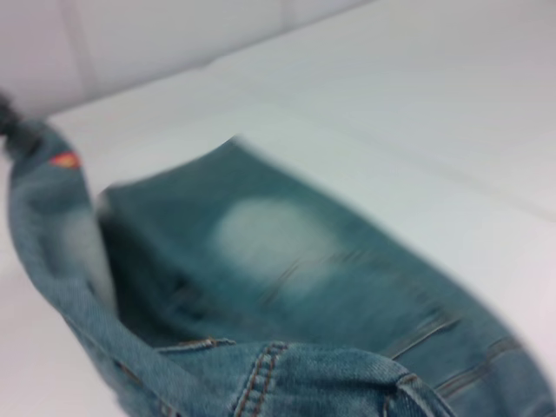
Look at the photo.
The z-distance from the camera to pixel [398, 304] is 16.1 in.
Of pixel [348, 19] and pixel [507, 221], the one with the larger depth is pixel [348, 19].
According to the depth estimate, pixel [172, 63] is 36.2 in from the camera.
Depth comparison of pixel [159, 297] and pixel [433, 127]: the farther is pixel [433, 127].
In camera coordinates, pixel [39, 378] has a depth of 15.8 in.
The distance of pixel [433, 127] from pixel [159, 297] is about 15.2 in.
